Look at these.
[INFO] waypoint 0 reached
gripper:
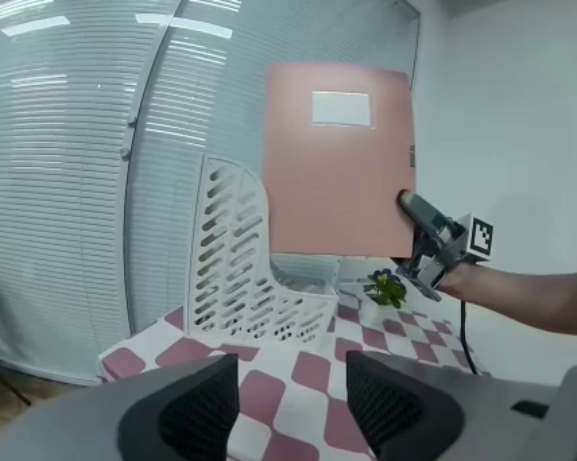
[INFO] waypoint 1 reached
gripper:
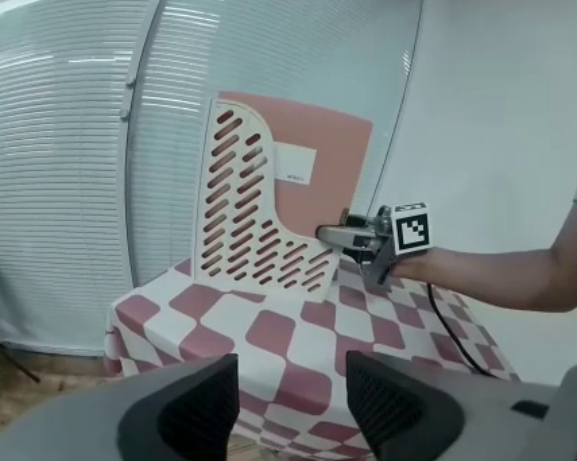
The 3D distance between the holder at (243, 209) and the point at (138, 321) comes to 224 mm.
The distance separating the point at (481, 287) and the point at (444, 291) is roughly 418 mm.
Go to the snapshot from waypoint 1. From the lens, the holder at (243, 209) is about 307 mm away.
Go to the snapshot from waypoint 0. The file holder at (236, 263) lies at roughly 291 mm from the camera.
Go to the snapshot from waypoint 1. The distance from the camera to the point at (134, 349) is 243 mm.
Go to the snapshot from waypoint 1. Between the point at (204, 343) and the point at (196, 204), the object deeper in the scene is the point at (196, 204).
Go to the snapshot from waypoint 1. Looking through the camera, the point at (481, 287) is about 239 mm away.
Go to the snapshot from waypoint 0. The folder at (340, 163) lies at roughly 289 mm from the camera.
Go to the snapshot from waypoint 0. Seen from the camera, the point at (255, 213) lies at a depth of 281 mm.
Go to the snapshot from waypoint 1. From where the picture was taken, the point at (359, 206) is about 1026 mm away.
